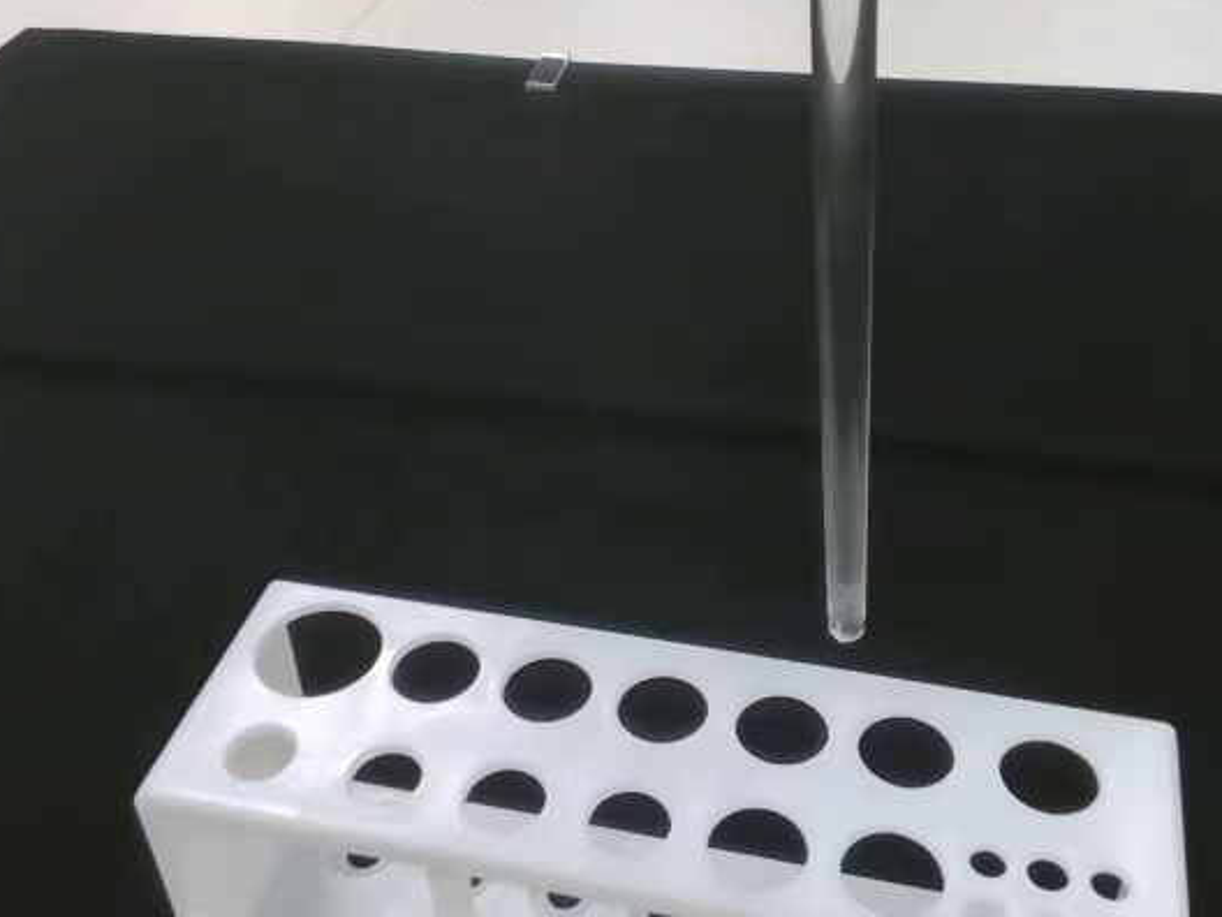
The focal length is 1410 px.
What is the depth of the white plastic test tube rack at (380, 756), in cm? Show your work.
Physical span ~ 22.9 cm
Opposite edges: (165, 750), (1176, 750)
Span in pixels = 1176 - 165 = 1011 px
Depth = focal length * physical span / span in pixels = 1410 * 22.9 / 1011 = 31.9 cm
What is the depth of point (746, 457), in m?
0.550
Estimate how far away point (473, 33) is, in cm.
259.2
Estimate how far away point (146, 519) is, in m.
0.525
